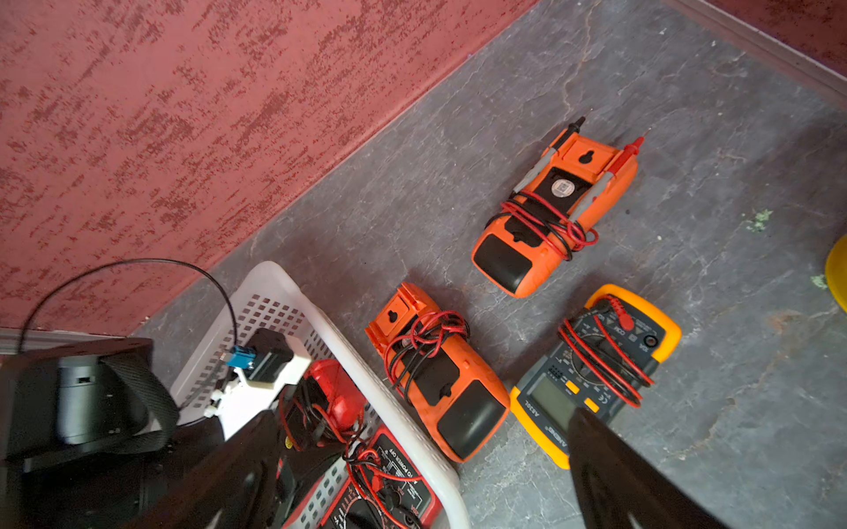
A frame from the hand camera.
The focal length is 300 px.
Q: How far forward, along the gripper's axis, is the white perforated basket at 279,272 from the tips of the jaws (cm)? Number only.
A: 23.9
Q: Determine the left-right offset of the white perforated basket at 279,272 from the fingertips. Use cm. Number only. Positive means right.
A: -16.5
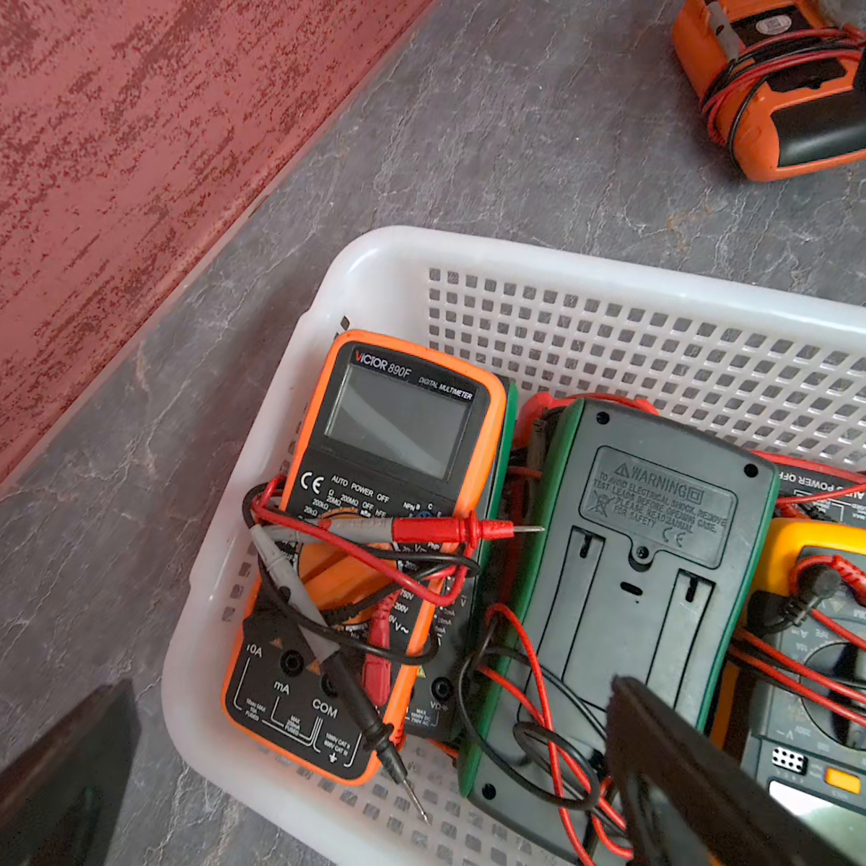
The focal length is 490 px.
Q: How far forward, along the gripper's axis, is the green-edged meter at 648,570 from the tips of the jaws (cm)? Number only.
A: 9.1
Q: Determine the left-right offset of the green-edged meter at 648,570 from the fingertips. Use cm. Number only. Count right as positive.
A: 11.5
